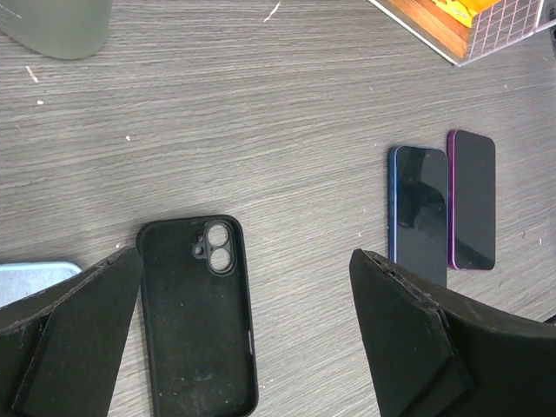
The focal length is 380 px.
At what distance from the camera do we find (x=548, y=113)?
1.628 feet

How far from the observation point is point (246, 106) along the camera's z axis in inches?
11.54

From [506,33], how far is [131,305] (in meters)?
0.408

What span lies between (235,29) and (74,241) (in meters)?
0.197

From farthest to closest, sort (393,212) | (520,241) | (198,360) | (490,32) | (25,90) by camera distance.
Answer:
(520,241) > (490,32) > (393,212) > (198,360) > (25,90)

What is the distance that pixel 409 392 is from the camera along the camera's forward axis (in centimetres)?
9.7

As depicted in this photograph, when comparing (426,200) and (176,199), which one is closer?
(176,199)

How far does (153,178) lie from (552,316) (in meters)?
0.516

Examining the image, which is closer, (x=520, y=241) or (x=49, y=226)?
(x=49, y=226)

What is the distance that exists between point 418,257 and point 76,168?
1.002 ft

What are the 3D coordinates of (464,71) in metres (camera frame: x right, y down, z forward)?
(0.203, -0.150, 0.419)

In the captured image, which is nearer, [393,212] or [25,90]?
[25,90]

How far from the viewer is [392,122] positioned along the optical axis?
366 millimetres

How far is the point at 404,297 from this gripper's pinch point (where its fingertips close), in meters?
0.066

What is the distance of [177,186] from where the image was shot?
0.265 m

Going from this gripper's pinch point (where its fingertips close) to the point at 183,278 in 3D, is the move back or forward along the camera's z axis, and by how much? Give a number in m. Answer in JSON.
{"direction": "forward", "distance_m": 0.114}

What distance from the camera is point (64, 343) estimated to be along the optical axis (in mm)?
84

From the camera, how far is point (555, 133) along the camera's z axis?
0.502 meters

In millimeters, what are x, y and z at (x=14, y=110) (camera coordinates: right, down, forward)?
(-161, -60, 219)

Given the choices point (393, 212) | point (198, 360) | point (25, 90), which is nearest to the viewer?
point (25, 90)

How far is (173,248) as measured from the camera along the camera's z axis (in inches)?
10.23

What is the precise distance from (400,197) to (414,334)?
0.279 metres

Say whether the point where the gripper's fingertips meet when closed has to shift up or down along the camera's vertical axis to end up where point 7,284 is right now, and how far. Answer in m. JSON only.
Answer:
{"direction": "down", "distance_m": 0.026}

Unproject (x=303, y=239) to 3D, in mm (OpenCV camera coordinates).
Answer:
(21, 26, 314)

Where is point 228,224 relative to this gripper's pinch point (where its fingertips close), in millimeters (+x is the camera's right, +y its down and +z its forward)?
(-26, -7, 132)

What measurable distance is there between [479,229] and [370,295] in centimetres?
33.5

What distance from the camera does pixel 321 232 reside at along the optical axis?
0.323 meters
